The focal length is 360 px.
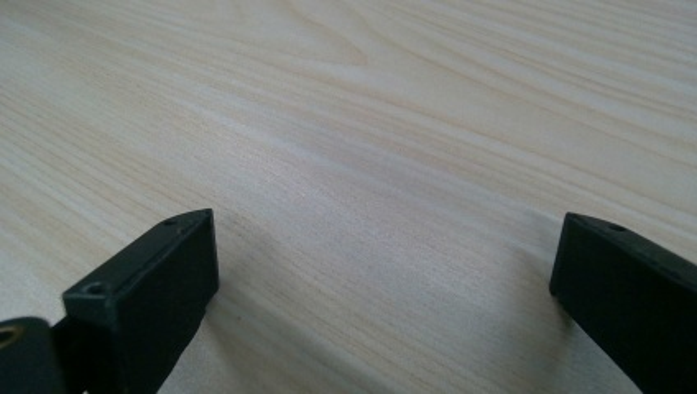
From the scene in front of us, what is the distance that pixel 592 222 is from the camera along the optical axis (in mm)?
75

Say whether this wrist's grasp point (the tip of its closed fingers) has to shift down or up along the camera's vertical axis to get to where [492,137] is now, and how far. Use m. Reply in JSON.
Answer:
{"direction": "up", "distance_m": 0.027}

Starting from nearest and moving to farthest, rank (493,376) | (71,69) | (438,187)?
1. (493,376)
2. (438,187)
3. (71,69)

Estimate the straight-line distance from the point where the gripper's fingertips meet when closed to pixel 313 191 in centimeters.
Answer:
2.1

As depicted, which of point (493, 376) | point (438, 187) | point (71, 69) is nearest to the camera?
point (493, 376)

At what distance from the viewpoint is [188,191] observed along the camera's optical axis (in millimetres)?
113

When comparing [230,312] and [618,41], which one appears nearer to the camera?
[230,312]

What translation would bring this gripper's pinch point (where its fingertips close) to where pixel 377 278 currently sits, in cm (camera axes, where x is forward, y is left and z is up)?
(-1.2, 0.1, -1.6)

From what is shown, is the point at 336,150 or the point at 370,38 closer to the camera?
the point at 336,150

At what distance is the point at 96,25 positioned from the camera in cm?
14.9

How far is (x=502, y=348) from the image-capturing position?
9.2cm

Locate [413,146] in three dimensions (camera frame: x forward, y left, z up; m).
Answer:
(0.120, -0.022, 0.017)

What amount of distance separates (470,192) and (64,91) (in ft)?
0.494

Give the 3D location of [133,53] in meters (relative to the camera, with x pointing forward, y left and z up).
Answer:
(0.141, 0.085, 0.057)

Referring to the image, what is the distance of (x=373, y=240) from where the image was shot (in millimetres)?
105

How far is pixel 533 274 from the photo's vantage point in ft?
0.330

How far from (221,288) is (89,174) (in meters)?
0.061

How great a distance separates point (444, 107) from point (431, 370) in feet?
0.282

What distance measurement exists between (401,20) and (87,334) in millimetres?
148

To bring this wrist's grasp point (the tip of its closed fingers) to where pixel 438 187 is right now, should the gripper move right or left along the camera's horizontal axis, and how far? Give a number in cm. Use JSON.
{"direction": "right", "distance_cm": 2.0}

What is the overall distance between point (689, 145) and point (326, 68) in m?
0.128

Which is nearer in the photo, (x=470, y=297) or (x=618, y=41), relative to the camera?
(x=470, y=297)

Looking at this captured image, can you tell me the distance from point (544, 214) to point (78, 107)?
16.4cm

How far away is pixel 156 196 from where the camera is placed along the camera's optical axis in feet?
0.368

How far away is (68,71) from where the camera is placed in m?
0.137

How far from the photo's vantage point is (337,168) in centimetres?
11.6

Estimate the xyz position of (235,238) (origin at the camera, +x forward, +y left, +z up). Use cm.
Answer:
(10.6, 3.3, -1.3)
